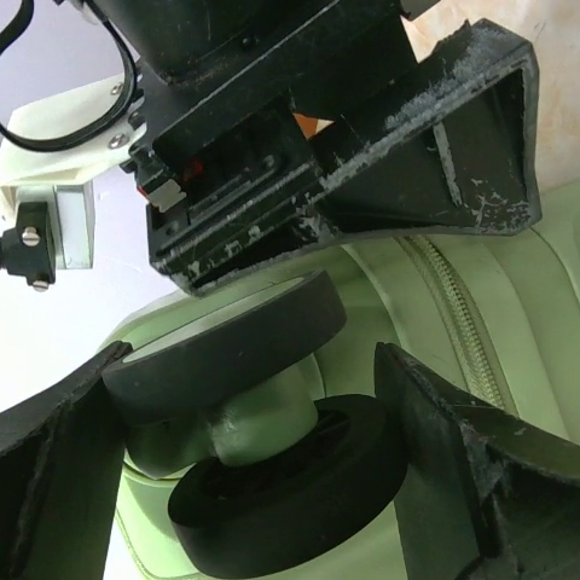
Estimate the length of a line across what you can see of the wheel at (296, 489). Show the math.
Physical size ≈ 5.2 cm
Endpoints: (184, 547), (400, 436)
Size in the image = √((400 - 184)² + (547 - 436)²) = 243 px
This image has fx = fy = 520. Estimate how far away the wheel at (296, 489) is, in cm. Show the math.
Depth = focal length · physical size / size in the image = 520 · 5.2 / 243 = 11.1 cm
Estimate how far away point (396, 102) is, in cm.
12.5
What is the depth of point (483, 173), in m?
0.15
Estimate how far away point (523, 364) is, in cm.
17.9
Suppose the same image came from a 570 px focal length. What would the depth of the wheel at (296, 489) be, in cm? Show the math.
Depth = focal length · physical size / size in the image = 570 · 5.2 / 243 = 12.2 cm
